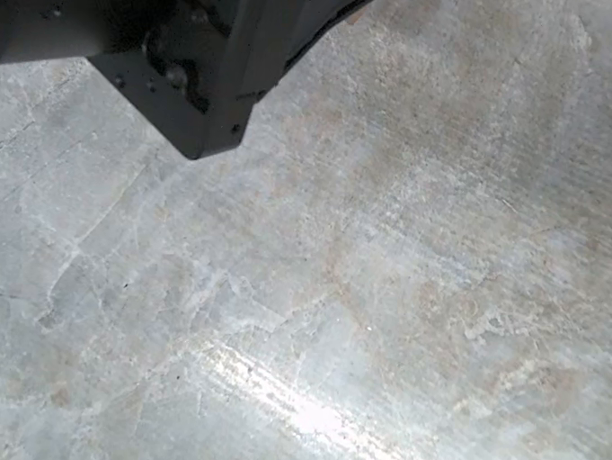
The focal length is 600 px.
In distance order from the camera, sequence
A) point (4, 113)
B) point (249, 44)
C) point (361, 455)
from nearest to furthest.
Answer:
point (249, 44), point (361, 455), point (4, 113)

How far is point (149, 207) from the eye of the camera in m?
0.298

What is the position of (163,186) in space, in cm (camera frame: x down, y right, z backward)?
(-2.0, -6.0, -29.6)

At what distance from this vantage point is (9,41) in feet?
0.432

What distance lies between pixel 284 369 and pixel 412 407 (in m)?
0.057

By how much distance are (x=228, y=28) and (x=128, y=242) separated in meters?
0.181

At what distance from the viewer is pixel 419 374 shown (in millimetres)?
252

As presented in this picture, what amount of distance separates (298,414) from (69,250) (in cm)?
12.8

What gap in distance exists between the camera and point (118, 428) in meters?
0.303

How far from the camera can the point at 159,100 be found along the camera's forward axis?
15.7cm

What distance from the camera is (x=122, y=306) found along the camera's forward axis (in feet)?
0.994

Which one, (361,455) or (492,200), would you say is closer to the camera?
(492,200)

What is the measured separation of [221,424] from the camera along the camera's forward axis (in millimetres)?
285

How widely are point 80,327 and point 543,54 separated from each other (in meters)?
0.235

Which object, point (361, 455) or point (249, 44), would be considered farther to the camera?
point (361, 455)

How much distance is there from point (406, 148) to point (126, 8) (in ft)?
0.453

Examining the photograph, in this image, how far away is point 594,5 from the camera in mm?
223

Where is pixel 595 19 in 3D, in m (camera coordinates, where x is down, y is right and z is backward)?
(-0.081, 0.119, -0.223)

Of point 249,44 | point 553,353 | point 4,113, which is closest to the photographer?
point 249,44

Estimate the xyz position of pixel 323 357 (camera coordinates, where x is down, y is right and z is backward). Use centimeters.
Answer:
(4.9, 1.0, -26.8)

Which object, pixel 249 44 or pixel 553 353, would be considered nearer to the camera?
pixel 249 44

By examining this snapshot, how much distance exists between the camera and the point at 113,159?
305mm

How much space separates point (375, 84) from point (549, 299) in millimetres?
112
